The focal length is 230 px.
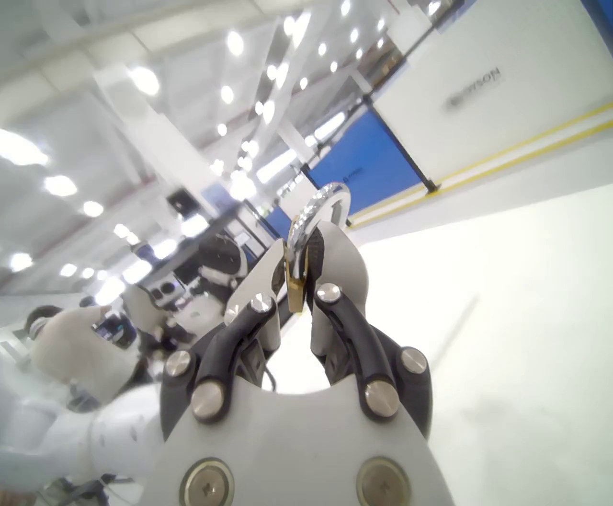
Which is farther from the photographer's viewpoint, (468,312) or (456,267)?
(456,267)

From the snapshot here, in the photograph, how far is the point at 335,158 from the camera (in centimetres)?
300.4

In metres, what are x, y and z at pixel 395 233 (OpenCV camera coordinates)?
(0.953, -0.115, 2.272)

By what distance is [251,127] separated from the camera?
442.4 centimetres

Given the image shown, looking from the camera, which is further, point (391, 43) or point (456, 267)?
point (391, 43)

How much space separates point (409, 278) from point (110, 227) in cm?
500.8

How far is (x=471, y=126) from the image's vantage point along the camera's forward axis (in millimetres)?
1742

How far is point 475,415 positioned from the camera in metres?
0.202

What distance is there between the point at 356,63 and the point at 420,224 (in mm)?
4312

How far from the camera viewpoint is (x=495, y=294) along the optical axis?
28.8 cm

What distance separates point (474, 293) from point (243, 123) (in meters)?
4.648

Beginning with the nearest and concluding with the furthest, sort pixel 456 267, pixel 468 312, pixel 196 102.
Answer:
pixel 468 312
pixel 456 267
pixel 196 102

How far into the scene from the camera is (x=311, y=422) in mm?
55

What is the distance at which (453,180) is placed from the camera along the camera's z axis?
82.99 inches

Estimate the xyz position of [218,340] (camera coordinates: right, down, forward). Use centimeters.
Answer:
(-2.7, 3.2, 7.7)

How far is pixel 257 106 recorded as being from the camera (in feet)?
13.276

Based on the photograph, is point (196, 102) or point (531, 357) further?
point (196, 102)

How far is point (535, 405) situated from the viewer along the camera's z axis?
17.4cm

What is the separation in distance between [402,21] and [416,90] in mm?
2784

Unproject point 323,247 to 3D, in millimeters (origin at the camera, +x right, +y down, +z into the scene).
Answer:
(12, 1, 118)

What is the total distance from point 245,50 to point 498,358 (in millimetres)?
3848

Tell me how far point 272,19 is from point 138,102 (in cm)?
201.9

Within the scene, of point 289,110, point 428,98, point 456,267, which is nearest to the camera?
point 456,267
